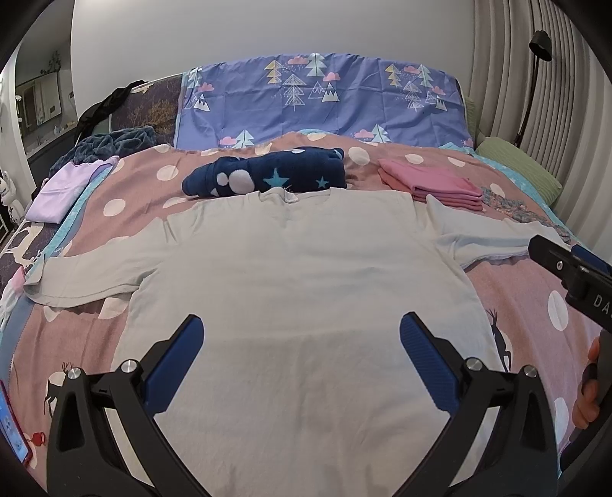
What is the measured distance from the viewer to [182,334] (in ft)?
0.282

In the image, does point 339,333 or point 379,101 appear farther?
point 379,101

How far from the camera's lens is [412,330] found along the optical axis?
0.096 metres

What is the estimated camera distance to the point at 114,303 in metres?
0.249

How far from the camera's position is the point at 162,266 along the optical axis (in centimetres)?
29.0

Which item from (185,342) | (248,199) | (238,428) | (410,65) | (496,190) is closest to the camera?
(185,342)

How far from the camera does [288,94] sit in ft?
2.926

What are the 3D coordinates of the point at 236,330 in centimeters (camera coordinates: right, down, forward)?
(-7.0, 8.6, 22.7)

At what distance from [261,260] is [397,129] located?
98.7 centimetres

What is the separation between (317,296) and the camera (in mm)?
263

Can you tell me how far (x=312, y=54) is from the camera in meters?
0.830

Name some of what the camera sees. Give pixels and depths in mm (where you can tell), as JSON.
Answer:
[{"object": "pale grey-blue long-sleeved shirt", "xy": [298, 267], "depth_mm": 296}, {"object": "lilac garment", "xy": [61, 187]}, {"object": "pink spotted bedspread", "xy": [536, 290]}, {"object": "rolled navy star-print garment", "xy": [267, 176], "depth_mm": 475}]

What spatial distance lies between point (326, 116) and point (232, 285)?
930 millimetres

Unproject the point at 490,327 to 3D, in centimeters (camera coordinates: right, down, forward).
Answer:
(23.0, 9.7, 20.8)

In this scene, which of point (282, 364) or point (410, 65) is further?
point (410, 65)

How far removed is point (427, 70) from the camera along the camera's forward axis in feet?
2.824

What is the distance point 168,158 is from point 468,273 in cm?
85.2

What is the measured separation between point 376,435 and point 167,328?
24.3 cm
